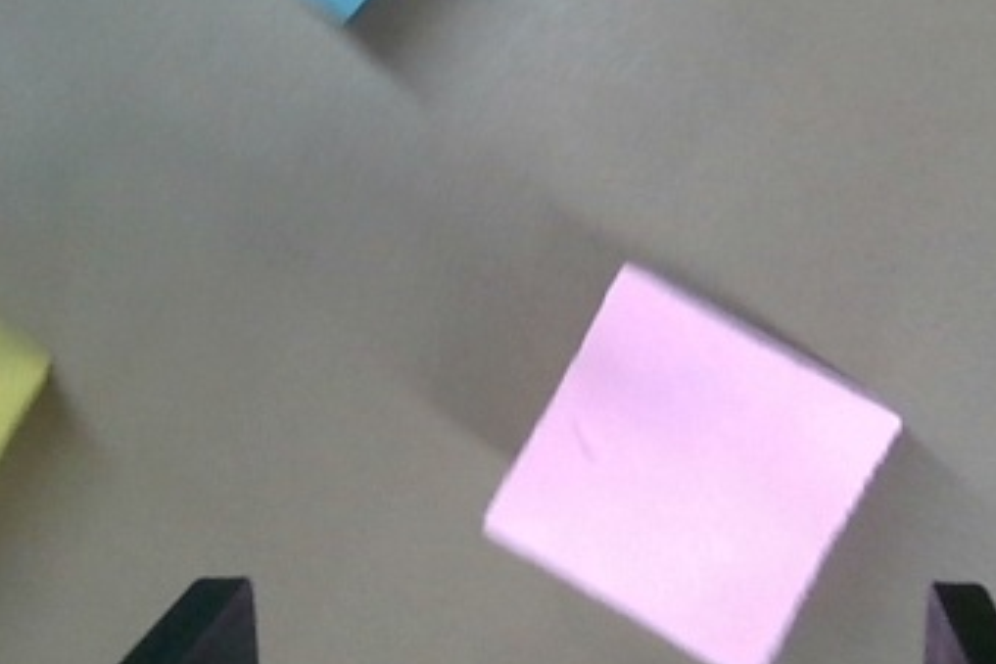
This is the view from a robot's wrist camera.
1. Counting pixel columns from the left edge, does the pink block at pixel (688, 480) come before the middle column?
no
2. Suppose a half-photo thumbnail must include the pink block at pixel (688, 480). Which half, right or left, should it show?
right
